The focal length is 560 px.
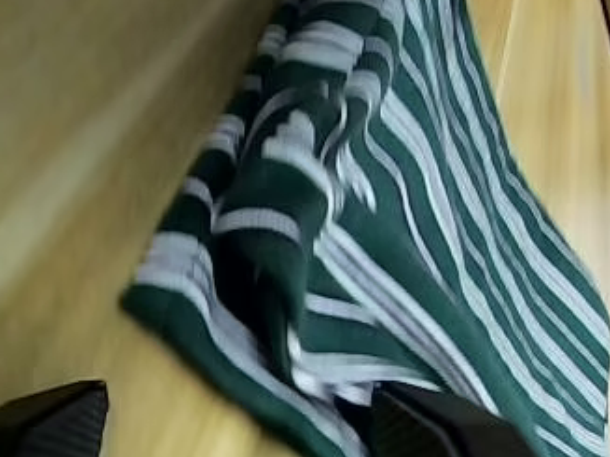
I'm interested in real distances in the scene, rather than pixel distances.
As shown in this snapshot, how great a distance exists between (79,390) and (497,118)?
0.299 meters

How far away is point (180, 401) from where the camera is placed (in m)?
0.119

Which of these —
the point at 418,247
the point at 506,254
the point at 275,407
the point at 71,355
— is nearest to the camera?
the point at 71,355

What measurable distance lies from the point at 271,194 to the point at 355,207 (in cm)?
5.7

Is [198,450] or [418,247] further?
[418,247]

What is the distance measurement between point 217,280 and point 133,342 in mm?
26

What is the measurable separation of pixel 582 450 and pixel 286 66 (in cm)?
26.6

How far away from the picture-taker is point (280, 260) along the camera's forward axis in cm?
13.0

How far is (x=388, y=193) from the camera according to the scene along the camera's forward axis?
0.681 feet

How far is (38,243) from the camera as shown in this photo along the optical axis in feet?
0.347

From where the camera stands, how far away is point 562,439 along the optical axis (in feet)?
0.946

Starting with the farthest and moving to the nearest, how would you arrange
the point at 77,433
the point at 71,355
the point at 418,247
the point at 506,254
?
the point at 506,254 > the point at 418,247 > the point at 71,355 > the point at 77,433

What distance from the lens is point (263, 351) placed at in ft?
0.446

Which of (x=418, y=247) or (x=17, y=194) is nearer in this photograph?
(x=17, y=194)

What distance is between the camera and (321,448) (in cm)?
14.2

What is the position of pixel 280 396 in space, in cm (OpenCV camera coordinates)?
(-0.6, 4.2, 13.7)

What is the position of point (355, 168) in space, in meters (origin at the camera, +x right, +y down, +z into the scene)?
(0.016, -0.018, 0.190)

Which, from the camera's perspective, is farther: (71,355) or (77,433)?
(71,355)

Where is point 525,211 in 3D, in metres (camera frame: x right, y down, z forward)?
(0.120, -0.007, 0.336)

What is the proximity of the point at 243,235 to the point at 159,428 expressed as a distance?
0.048 m

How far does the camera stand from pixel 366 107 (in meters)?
0.177

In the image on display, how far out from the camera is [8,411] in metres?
0.075
